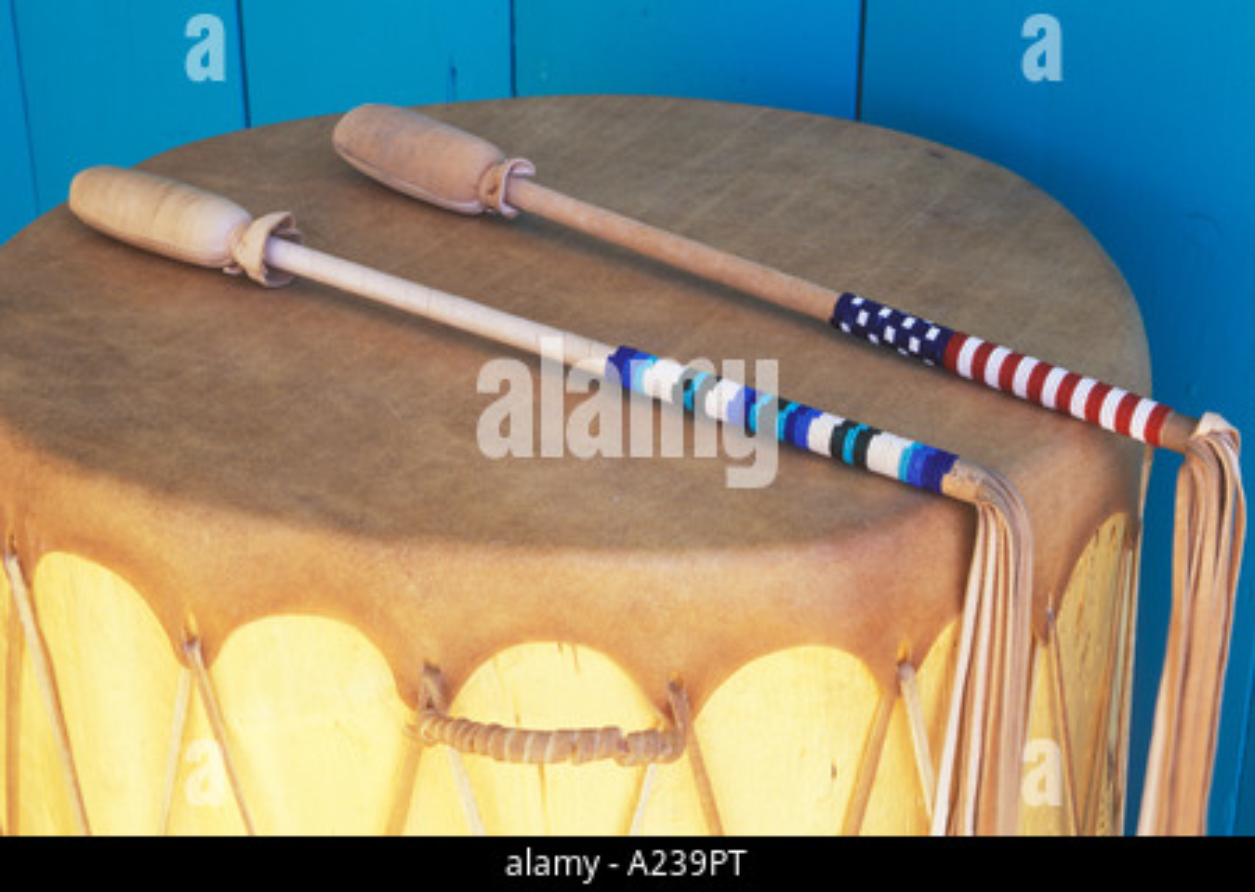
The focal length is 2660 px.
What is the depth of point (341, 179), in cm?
124.9
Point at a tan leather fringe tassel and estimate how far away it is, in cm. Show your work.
Pixel: (1195, 631)
Opposite edges: (1172, 832), (1222, 419)
Span in the image = √((1222 - 1172)² + (832 - 419)²) = 416 px
Physical span ≈ 15.9 cm
Distance from the camera = focal length × physical span / span in the image = 2660 × 15.9 / 416 = 101.7 cm
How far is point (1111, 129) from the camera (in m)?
1.334
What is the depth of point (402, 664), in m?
0.977
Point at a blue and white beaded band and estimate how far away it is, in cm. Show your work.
Pixel: (782, 419)
Opposite edges: (606, 363), (946, 472)
Span in the image = √((946 - 606)² + (472 - 363)²) = 357 px
Physical span ≈ 13.6 cm
Distance from the camera = focal length × physical span / span in the image = 2660 × 13.6 / 357 = 101.3 cm
